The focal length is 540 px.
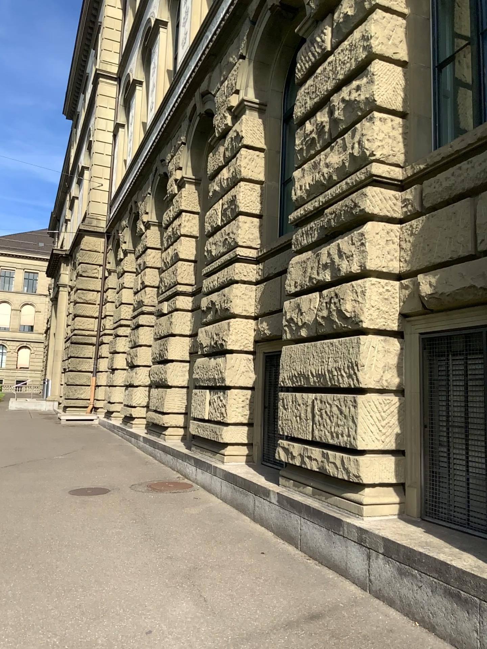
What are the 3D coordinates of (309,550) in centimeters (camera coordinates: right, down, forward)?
(58, 202, 470)

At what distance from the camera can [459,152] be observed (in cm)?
431

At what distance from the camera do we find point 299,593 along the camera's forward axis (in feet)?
13.0

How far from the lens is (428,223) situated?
4.51m

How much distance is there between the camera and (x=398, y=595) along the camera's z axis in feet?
12.0

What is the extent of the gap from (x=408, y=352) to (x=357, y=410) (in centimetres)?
68

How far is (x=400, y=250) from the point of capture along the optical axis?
4684 millimetres

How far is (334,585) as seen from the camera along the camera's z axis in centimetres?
408

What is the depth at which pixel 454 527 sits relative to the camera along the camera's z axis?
4.22m

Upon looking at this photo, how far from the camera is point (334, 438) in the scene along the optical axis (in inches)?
191

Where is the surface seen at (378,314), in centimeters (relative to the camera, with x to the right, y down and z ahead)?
(115, -3, 461)

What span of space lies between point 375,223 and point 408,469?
7.01ft

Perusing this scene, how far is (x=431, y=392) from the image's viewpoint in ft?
14.9

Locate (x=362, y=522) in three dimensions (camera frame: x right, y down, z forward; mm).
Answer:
(941, 1603, 4227)
